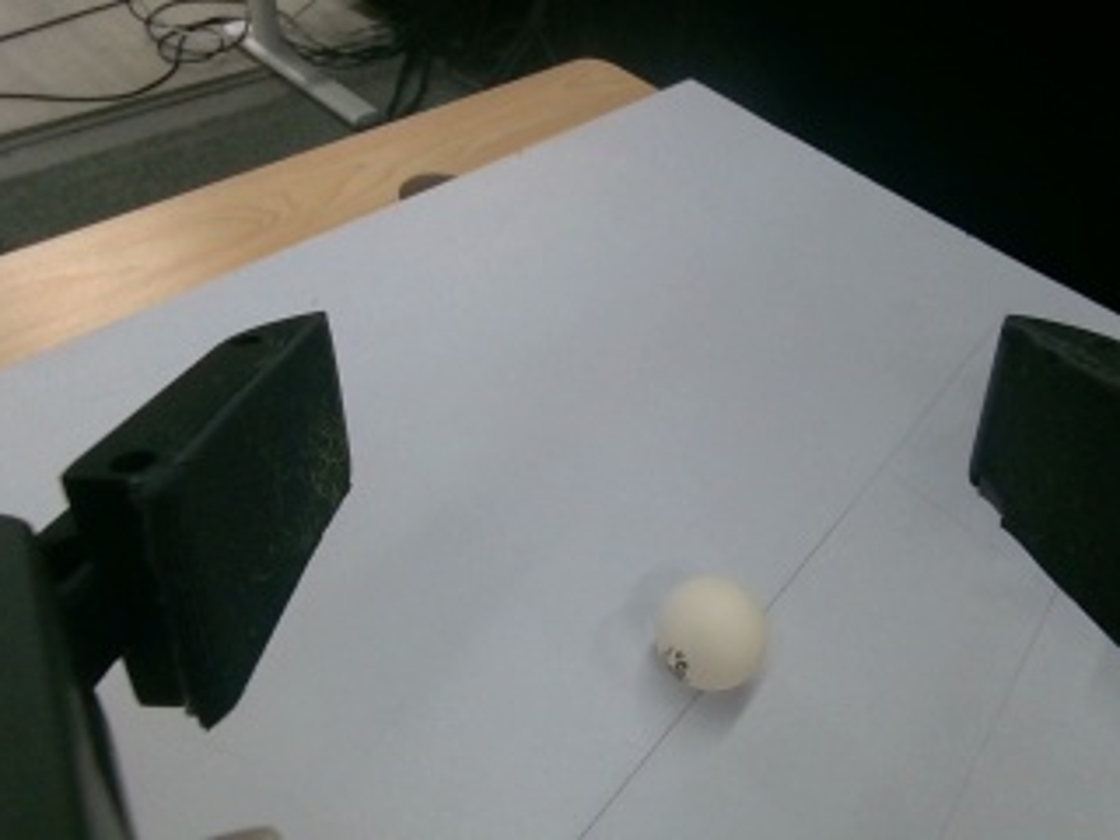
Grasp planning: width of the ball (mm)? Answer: 39
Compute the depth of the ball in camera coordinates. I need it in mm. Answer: 257
